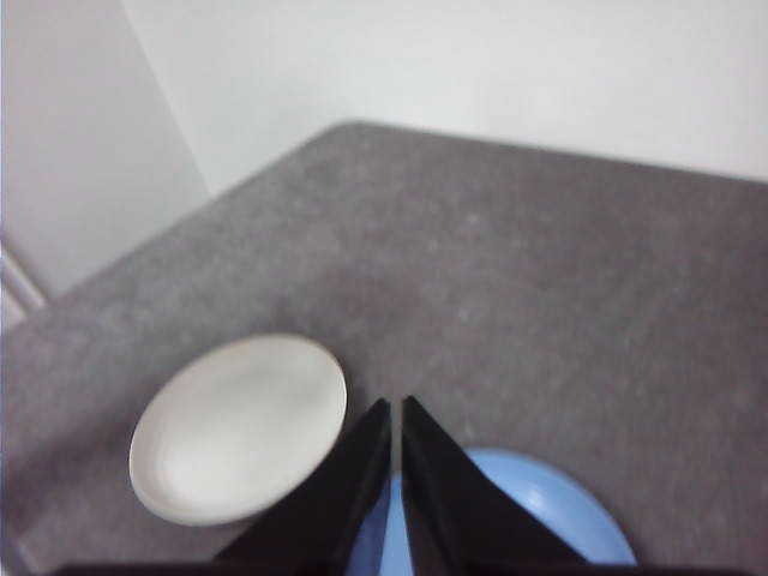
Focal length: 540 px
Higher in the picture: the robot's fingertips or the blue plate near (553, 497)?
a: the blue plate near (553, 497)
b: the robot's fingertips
b
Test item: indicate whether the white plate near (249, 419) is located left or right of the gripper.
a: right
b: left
b
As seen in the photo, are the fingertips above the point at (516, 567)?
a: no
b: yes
b
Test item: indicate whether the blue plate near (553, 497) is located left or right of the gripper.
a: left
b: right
b
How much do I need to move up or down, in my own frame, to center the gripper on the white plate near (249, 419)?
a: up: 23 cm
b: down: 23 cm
b
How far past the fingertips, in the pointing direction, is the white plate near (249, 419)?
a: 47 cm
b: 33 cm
b
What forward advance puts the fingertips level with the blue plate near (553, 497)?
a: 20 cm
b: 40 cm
a
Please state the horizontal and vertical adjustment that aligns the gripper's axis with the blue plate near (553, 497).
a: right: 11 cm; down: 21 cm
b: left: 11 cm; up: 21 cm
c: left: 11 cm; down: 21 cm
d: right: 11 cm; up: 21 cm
a
